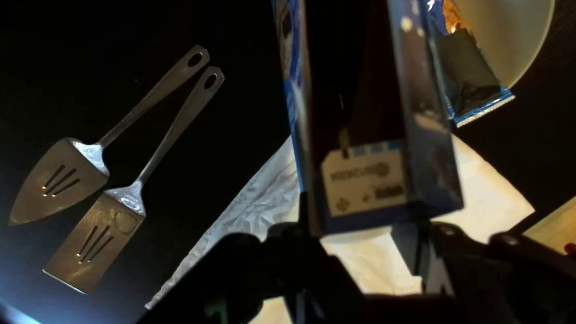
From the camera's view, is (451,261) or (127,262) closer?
(451,261)

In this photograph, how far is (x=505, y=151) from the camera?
39.1cm

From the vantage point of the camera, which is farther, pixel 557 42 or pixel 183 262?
pixel 183 262

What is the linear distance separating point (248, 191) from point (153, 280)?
0.553ft

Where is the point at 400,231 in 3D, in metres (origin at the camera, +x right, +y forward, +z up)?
(0.049, 0.156, -0.030)

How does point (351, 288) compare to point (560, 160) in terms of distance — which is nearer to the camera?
point (351, 288)

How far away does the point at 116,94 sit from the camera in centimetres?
36.3

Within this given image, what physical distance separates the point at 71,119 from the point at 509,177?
471 millimetres

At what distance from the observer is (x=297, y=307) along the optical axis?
0.111 m

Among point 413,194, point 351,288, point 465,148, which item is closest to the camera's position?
point 351,288

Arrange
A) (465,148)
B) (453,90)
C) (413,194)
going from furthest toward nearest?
(465,148), (453,90), (413,194)

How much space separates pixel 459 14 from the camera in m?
0.321

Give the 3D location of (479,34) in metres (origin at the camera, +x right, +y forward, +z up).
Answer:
(0.172, 0.326, 0.114)

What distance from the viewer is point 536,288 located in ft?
0.361

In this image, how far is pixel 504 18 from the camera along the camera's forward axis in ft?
1.011

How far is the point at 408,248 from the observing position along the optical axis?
0.484 feet

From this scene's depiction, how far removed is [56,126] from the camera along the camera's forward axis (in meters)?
0.373

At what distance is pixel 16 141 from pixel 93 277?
0.577ft

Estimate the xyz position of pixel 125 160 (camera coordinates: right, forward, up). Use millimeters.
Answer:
(-172, 385, 2)

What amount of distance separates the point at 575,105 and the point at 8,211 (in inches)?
24.31

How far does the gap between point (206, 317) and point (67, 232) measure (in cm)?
39.8

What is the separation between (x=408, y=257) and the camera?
0.147m

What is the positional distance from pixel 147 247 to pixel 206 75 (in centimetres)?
21.1
